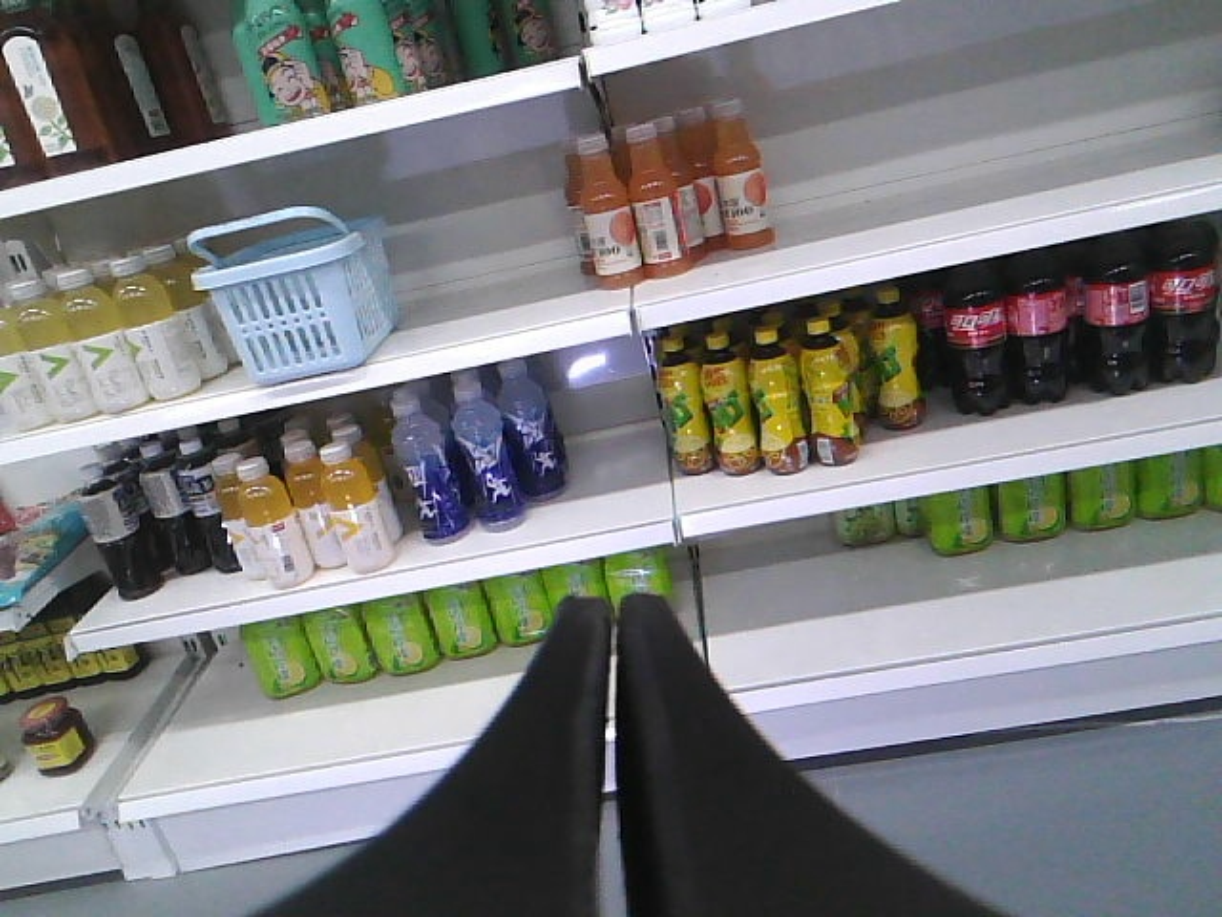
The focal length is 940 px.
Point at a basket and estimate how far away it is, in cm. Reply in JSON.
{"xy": [302, 300], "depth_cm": 113.8}
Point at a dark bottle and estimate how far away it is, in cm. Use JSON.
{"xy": [974, 300], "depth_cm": 128.3}
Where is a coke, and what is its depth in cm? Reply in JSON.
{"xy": [1117, 297], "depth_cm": 124.5}
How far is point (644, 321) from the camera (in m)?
1.163
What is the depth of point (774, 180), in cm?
143.6
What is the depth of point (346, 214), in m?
1.478
